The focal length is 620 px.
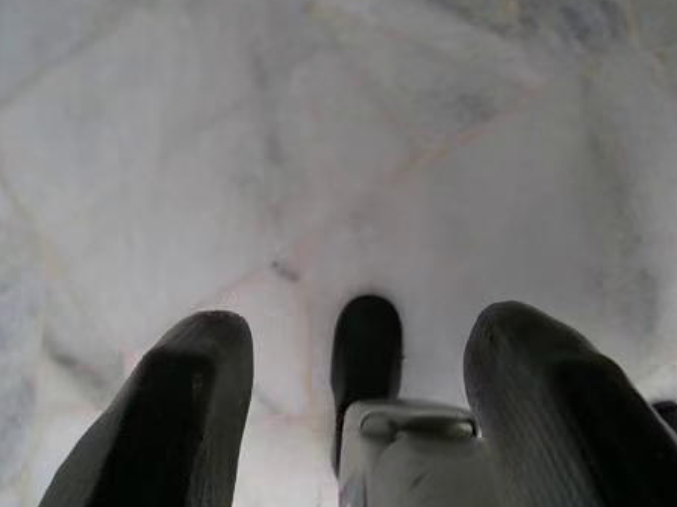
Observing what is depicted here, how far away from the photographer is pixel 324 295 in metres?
0.664

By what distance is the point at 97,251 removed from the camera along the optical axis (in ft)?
2.217

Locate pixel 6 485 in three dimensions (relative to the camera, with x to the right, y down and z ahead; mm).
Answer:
(-373, 260, 662)

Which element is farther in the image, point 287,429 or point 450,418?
point 287,429

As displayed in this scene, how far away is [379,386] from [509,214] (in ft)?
0.746

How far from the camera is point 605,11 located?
67.2 centimetres

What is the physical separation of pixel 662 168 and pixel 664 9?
0.549 feet

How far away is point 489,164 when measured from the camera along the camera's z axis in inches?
26.12

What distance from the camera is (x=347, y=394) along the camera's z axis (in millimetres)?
621

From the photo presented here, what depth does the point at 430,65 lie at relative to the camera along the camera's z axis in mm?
672

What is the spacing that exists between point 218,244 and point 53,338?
0.213 metres

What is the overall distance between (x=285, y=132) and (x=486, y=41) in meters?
0.233

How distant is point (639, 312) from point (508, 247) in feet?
0.500

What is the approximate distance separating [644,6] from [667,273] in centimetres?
28.1

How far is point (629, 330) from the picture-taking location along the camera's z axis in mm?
650

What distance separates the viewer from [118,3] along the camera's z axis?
2.279 ft

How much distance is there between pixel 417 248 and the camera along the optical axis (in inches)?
26.07

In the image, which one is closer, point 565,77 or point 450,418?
point 450,418

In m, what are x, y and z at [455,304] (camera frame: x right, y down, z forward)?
(0.123, 0.056, 0.657)

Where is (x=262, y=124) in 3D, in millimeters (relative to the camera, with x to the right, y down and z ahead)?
(-83, -138, 678)
